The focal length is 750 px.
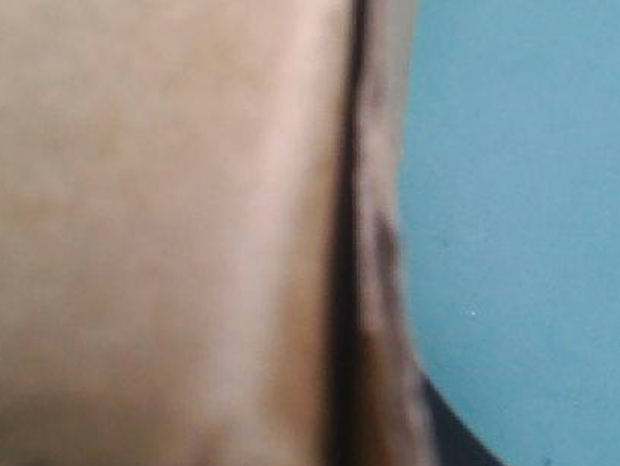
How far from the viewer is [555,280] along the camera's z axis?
29.3cm

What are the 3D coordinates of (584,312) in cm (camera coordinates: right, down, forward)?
(10.6, 3.0, 29.0)

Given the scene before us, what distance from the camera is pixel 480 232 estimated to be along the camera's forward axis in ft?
0.977

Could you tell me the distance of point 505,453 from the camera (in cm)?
28.4

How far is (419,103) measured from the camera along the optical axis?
0.308 meters

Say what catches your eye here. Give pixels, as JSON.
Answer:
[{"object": "board", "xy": [86, 146]}]

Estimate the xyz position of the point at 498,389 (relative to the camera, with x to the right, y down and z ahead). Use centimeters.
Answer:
(7.1, 5.9, 28.8)

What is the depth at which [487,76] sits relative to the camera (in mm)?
307

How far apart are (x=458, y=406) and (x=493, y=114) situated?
11.7 cm

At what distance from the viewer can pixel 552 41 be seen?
307 mm

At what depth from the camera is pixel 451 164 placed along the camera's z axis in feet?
0.993

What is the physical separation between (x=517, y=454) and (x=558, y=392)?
28 mm

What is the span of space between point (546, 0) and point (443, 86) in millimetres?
58

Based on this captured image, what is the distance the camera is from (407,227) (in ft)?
0.986

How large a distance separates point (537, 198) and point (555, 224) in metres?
0.012
